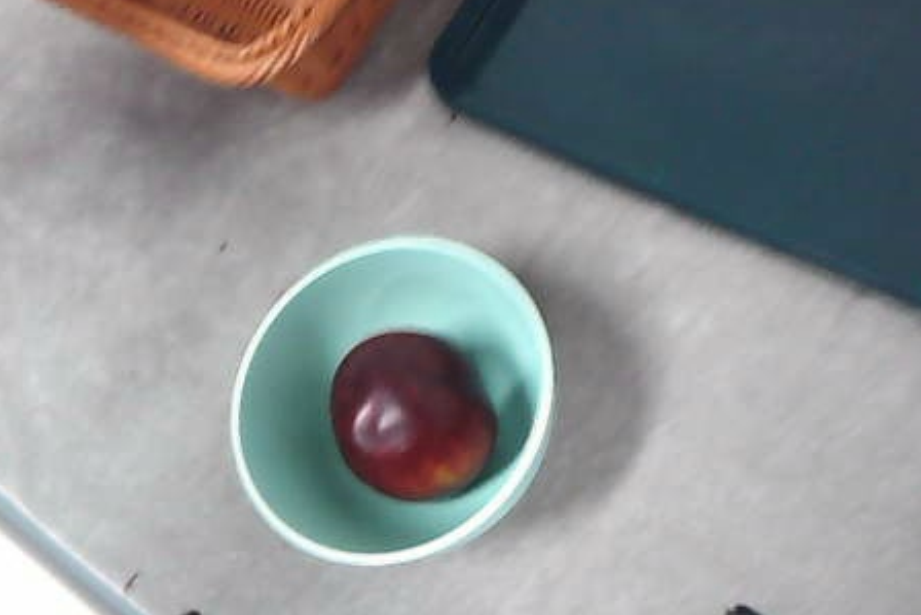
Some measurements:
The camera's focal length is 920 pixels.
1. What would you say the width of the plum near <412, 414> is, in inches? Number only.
2.0
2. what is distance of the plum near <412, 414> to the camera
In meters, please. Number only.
0.315
